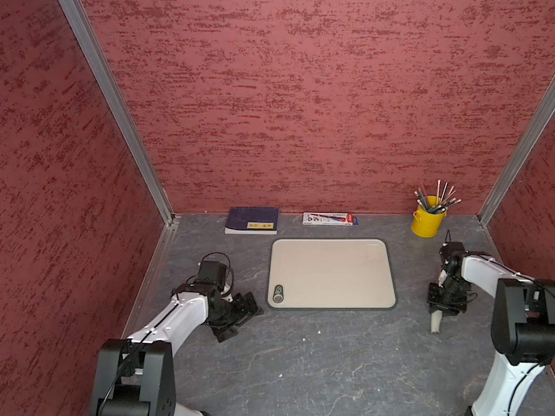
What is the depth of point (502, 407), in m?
0.61
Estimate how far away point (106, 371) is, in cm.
44.5
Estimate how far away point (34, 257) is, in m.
0.67
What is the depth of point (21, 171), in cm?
64.0
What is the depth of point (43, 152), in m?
0.69
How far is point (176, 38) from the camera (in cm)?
81.2
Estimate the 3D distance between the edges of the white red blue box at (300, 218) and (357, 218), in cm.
21.1
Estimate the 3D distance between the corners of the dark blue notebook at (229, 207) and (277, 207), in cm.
17.9
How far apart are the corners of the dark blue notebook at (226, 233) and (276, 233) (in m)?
0.18
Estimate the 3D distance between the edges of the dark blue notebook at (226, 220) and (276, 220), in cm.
18.4
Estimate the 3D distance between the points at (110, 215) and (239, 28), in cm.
59.8
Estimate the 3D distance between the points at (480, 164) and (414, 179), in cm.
21.3
